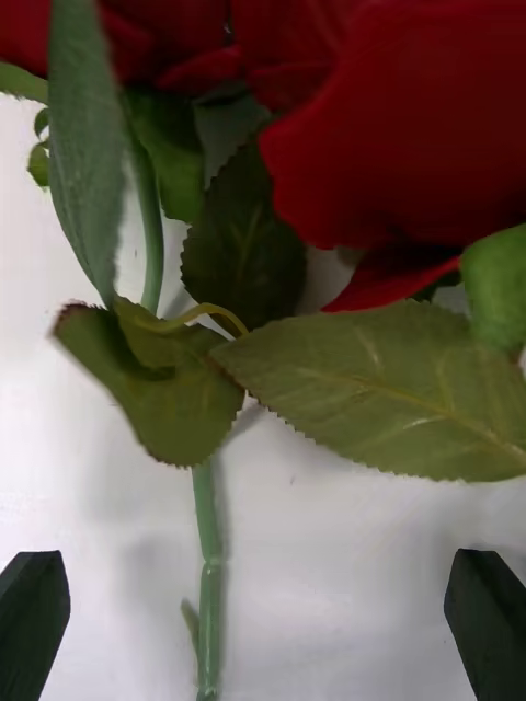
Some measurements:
Query: What's the camera depth reading for the point at <207, 483>, in inches? Leave out the unit.
Result: 4.6
Query: Estimate the distance that separates the point at <207, 483> and the point at <338, 263>. (in inches) Leave out the unit.
Result: 2.7
Query: Say the depth of the point at <99, 630>. (in inches) Leave out the unit.
Result: 4.8
